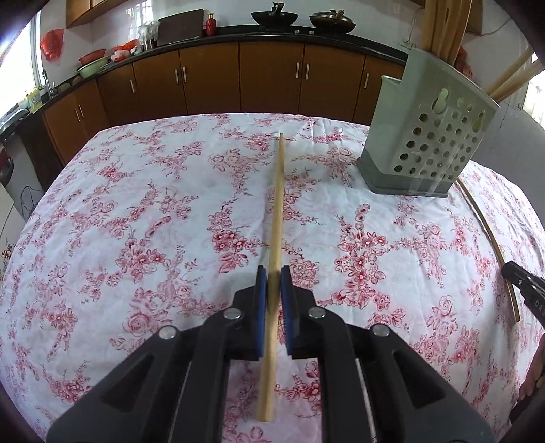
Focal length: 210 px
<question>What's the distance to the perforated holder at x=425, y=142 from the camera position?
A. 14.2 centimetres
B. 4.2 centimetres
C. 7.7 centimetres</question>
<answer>A</answer>
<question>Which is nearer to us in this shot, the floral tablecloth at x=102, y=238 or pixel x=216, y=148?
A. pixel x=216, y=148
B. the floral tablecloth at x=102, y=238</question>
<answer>B</answer>
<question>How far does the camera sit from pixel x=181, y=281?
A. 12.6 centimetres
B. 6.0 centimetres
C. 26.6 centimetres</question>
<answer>A</answer>
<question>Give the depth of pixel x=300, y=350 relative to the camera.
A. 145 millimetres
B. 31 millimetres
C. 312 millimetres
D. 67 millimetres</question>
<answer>D</answer>
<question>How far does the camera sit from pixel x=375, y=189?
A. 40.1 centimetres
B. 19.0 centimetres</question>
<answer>B</answer>
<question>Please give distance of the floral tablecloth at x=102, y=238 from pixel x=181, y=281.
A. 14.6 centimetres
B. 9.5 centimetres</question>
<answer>B</answer>
